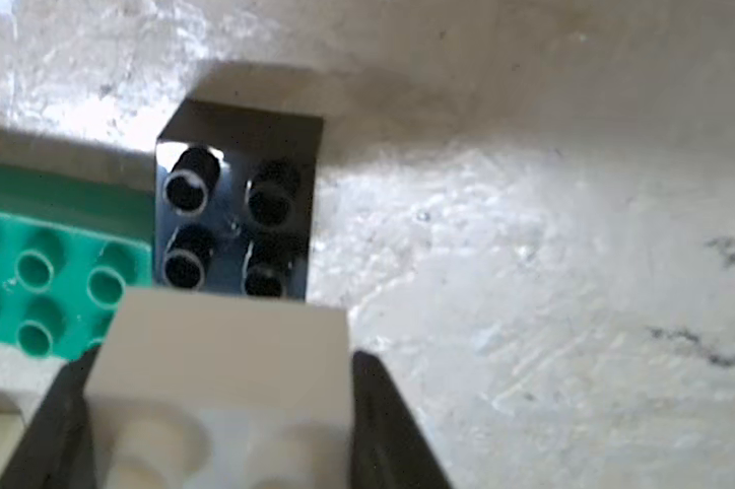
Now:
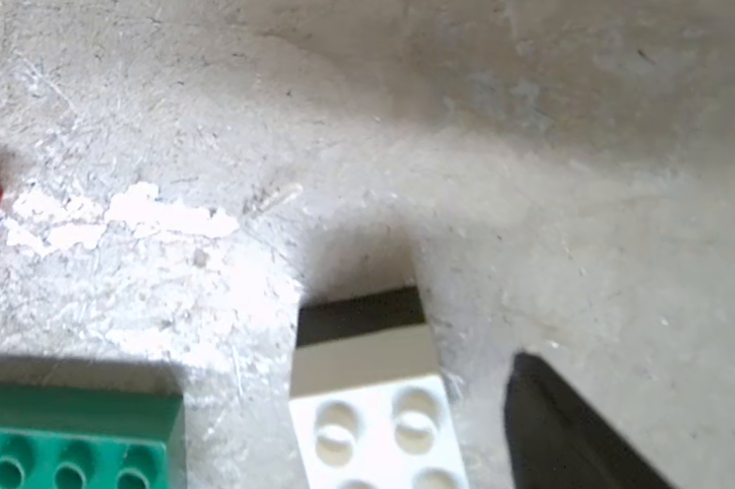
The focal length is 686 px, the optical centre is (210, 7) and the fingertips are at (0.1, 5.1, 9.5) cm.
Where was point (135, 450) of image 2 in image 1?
[109, 248]
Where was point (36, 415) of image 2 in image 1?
out of view
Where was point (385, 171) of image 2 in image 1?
out of view
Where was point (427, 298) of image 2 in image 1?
[411, 5]
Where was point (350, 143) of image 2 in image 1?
out of view
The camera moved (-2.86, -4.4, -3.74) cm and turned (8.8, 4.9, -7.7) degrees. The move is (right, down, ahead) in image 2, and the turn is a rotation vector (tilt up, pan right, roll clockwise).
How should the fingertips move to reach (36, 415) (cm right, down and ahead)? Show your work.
Same point in image 1: out of view, so can't triangulate
Depth by eye ≈ 18.1 cm
Right of the camera ≈ -4.6 cm
Down from the camera ≈ 10.1 cm
From the fingertips = (right, down, depth) - fingertips = (-4.6, 10.1, 18.1) - (0.1, 5.1, 9.5) = (-4.7, 5.0, 8.6) cm
If I closed now, would that point be between the fingertips? no
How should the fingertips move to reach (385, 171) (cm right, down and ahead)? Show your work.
Same point in image 1: out of view, so can't triangulate
Depth by eye ≈ 17.5 cm
Right of the camera ≈ 4.5 cm
Down from the camera ≈ 3.9 cm
From the fingertips = (right, down, depth) - fingertips = (4.5, 3.9, 17.5) - (0.1, 5.1, 9.5) = (4.4, -1.2, 8.0) cm
If I closed now, would that point be between the fingertips? no
